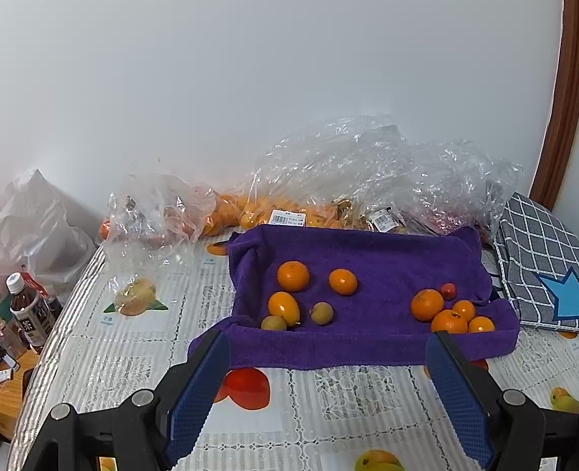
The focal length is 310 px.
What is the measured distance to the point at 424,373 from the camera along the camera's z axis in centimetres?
28.5

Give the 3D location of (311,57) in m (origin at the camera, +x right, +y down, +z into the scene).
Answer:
(0.030, -0.309, 0.482)

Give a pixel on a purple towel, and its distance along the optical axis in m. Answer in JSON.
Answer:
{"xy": [374, 341], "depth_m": 0.285}

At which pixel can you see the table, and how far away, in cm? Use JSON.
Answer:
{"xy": [282, 413], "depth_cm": 25.1}

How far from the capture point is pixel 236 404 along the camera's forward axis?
0.836 ft

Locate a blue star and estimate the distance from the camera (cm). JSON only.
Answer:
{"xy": [552, 275], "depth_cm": 38.8}

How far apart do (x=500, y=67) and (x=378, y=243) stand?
485 millimetres

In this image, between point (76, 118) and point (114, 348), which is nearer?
point (114, 348)

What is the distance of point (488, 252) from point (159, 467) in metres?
0.589

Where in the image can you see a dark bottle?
(29, 308)

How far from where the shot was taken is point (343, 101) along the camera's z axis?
1.723 ft

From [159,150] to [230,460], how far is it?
1.686 ft

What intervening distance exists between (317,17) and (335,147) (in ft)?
0.797

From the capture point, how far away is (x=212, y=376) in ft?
0.303

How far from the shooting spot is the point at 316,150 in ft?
1.727

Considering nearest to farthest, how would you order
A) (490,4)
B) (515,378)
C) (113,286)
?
(515,378) → (113,286) → (490,4)

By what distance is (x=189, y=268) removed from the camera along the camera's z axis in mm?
429

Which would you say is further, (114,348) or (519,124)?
(519,124)

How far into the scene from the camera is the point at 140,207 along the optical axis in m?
0.430

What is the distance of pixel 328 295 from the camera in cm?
38.6

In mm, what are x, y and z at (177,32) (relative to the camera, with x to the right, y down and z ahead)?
(-205, -351, 438)
